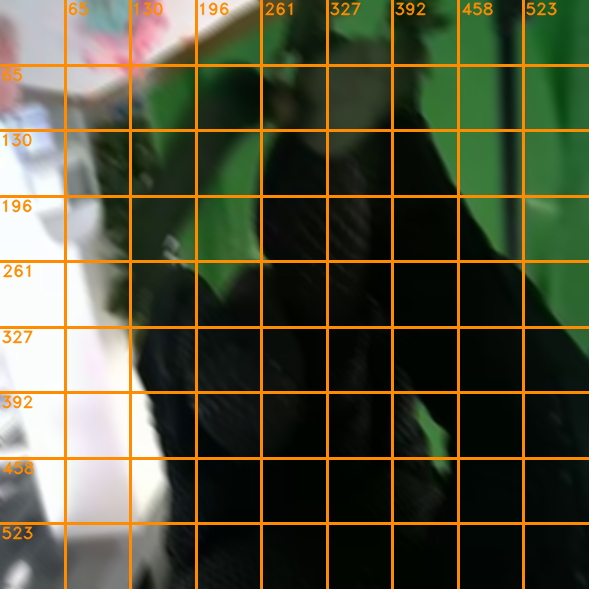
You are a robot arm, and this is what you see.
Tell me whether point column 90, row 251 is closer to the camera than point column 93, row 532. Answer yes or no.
Yes
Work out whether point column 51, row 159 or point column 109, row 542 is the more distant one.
point column 109, row 542
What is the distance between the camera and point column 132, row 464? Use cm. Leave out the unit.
266
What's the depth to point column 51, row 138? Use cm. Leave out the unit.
222
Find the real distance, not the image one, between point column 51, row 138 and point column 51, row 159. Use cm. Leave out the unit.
16
